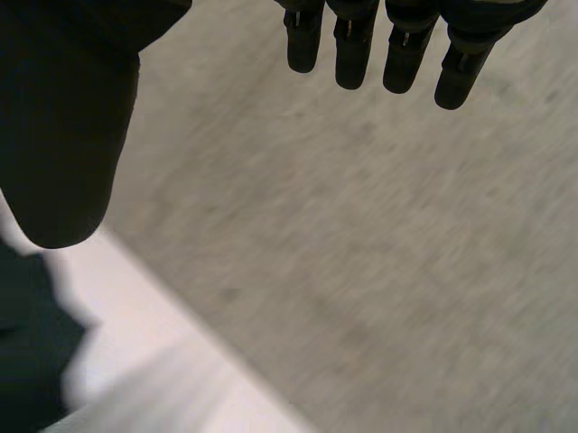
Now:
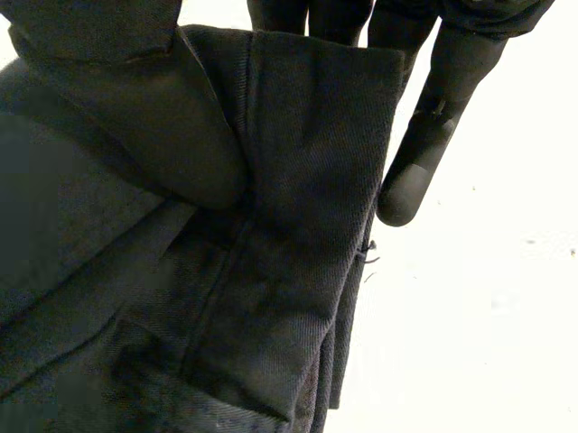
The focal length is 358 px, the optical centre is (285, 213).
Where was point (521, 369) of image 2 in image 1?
[500, 230]
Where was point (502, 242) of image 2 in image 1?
[480, 87]
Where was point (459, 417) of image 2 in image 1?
[431, 288]
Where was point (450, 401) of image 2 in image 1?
[422, 273]
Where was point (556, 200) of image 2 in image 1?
[546, 28]
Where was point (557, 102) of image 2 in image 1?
out of view
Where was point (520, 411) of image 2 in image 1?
[497, 275]
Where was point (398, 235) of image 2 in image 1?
[358, 94]
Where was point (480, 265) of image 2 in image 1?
[454, 118]
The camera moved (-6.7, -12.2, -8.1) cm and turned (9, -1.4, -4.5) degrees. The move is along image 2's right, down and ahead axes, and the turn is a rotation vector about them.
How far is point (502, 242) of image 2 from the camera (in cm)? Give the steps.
Same point in image 1: (480, 87)
Lens distortion: small
With the camera's turn undone = (480, 87) rotated by (-9, 1.4, 4.5) degrees = (491, 161)
Disparity in y = 161 - 242 = -81 px
Pixels from centre = 161 - 213 = -52 px
Depth = (focal length * move down - pixels from centre * move ahead) / disparity = (358 * (-12.2) - (-52) * (-8.1)) / (-81) = (-4367.6 - 421.2) / (-81) = -4788.8 / (-81) = 59.1 cm
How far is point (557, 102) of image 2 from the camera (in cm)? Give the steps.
Same point in image 1: out of view, so can't triangulate
Estimated depth ~ 58.9 cm
